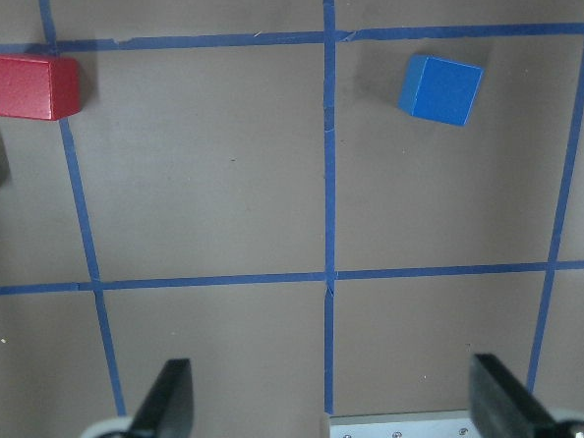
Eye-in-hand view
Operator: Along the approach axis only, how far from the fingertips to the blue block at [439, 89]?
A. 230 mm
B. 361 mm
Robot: A
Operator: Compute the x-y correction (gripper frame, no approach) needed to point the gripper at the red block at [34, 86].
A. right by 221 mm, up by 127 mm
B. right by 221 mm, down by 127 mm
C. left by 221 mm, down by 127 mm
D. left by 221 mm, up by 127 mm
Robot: D
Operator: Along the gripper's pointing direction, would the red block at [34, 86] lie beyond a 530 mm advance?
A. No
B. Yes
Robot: A
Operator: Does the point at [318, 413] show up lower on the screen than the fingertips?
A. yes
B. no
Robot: A
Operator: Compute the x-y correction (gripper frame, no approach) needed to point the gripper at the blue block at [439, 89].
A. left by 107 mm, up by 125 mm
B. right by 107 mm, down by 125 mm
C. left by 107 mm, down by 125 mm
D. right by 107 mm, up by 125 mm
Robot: D
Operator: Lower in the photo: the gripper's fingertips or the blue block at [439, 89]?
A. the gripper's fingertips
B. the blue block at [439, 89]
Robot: A
